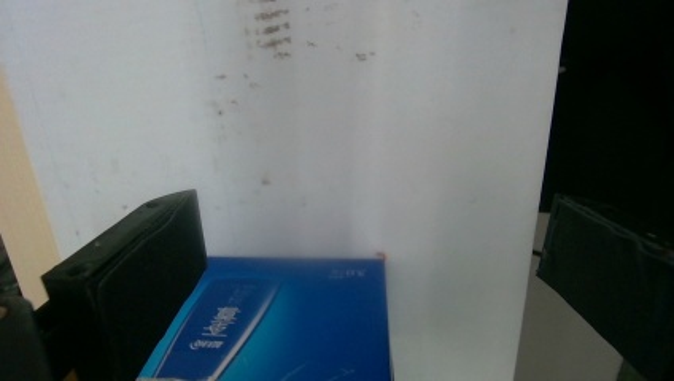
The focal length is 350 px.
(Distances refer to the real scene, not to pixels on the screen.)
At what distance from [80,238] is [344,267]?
0.291 meters

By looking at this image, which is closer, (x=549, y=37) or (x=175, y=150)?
(x=549, y=37)

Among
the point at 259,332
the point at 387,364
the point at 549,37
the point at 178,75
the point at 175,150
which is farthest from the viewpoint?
the point at 175,150

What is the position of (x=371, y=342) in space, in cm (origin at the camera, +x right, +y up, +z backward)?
(2.3, -10.4, -23.6)

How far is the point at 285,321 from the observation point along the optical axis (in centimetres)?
25.8

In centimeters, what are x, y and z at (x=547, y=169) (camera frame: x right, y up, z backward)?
(27.9, 2.9, -45.5)

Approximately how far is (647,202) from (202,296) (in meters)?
0.547

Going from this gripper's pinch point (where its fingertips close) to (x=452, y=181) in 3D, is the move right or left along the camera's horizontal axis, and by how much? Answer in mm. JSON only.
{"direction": "right", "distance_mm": 96}

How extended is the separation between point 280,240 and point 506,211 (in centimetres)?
22.0

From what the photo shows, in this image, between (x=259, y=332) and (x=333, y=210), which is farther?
(x=333, y=210)

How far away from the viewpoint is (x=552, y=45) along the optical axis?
0.912 ft

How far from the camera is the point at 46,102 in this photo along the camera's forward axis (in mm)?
329

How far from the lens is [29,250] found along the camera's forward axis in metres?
0.384

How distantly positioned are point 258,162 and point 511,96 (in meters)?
0.232

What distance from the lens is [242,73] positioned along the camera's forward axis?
1.002 ft

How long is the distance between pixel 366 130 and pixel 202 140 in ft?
0.509

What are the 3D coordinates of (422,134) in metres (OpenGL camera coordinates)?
(0.075, 0.051, -0.308)

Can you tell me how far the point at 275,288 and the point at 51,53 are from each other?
297 millimetres

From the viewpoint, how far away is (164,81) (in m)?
0.314

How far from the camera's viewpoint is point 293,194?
335 mm

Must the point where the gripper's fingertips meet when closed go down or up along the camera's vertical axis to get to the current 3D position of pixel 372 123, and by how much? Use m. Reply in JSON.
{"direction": "up", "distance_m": 0.068}

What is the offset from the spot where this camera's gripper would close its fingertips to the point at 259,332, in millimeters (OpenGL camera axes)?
(-65, -94, -134)

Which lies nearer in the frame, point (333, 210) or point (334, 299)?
point (334, 299)

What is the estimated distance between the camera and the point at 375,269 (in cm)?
32.9

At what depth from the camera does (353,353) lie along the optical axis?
22.7cm

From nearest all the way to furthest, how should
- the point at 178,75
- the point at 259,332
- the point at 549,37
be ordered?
the point at 259,332, the point at 549,37, the point at 178,75

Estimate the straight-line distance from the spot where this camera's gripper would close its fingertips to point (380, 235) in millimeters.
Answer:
233
